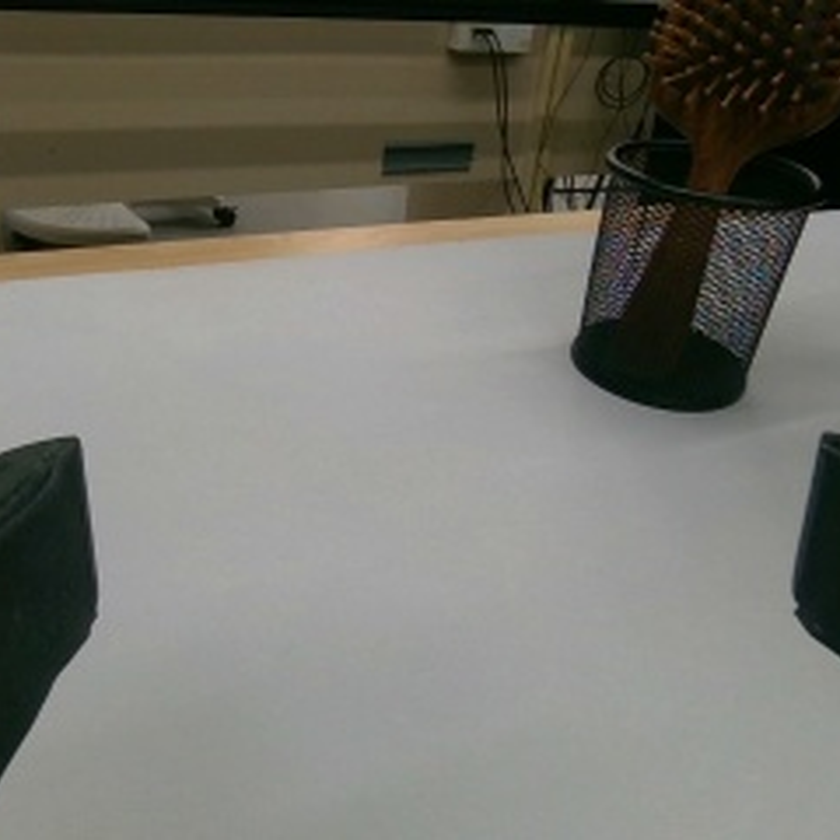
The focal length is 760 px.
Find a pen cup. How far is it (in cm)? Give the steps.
Pixel: (691, 253)
Edges: (669, 406), (710, 196)
Apparent span = sqrt((710 - 669)^2 + (406 - 196)^2) = 214 px
True span: about 9.2 cm
Depth = focal length * true span / apparent span = 760 * 9.2 / 214 = 32.7 cm
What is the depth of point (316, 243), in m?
0.531
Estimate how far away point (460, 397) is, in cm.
33.6
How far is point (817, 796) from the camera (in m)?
0.187
